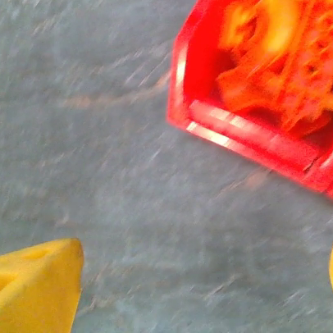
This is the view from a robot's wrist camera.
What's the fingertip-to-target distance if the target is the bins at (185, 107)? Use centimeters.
The distance separating the bins at (185, 107) from the fingertips is 13.8 cm.
